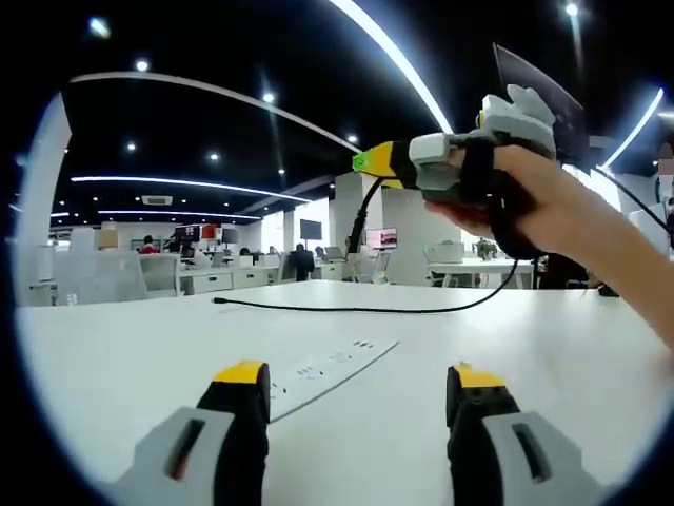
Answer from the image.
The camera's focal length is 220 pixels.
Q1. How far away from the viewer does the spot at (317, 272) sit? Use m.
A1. It's roughly 2.85 metres from the lens.

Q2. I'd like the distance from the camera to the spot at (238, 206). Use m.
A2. Around 5.79 metres.

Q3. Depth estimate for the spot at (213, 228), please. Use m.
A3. Around 5.73 metres.

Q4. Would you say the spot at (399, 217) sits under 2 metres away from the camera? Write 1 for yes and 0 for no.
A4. 0

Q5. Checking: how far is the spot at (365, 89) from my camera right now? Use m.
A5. Maybe 2.11 metres.

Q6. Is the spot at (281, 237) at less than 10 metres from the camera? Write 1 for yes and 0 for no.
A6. 1

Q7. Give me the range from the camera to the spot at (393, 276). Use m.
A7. It's roughly 5.26 metres from the lens.

